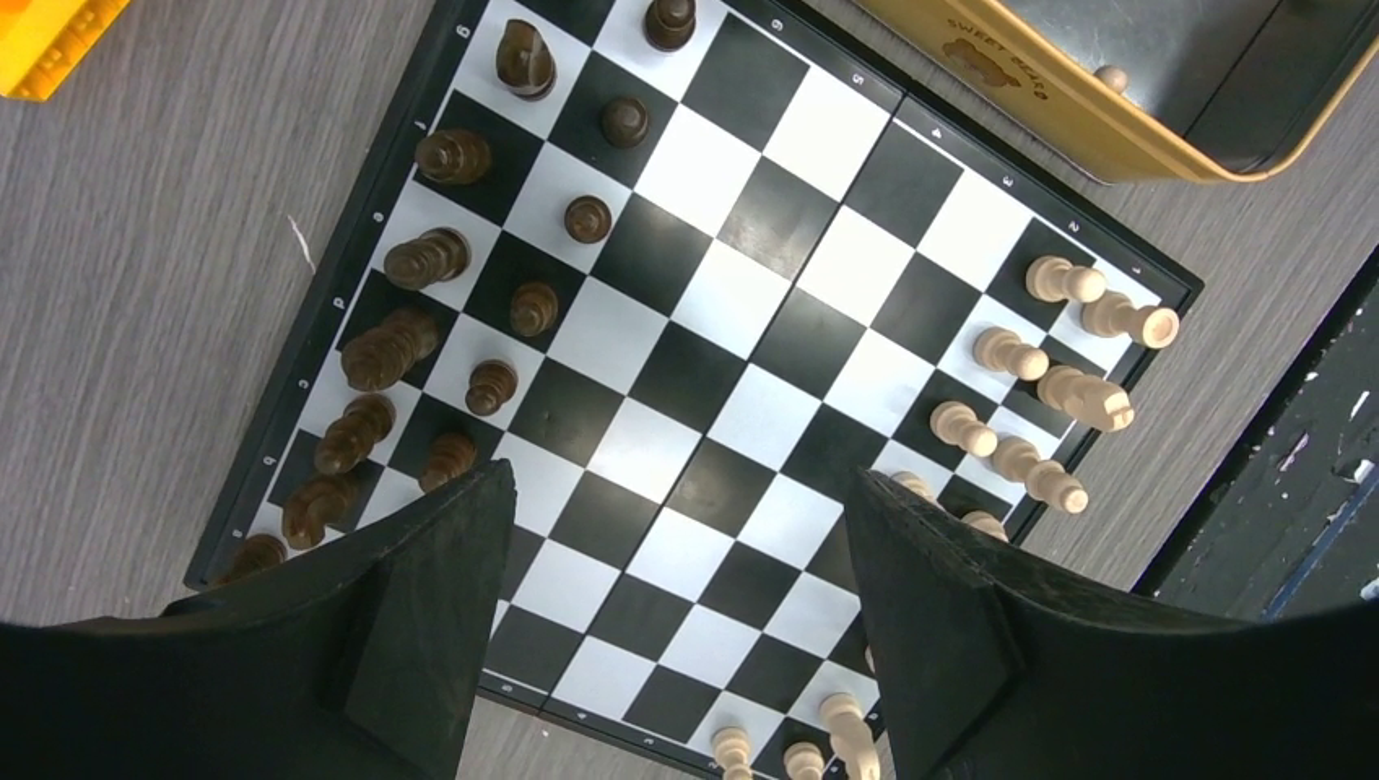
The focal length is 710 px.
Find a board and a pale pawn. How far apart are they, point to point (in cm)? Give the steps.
Board: pixel (792, 285), depth ≈ 24.7 cm
Pale pawn: pixel (1061, 283), depth ≈ 24.0 cm
Gap across the image ≈ 9.1 cm
Depth gap = 24.7 − 24.0 = 0.7 cm
Straight-line distance = √(gap across the image² + depth gap²) = √(9.1² + 0.7²) = 9.1 cm
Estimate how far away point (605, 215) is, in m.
0.227
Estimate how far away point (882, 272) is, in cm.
25.0
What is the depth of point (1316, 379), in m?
0.301
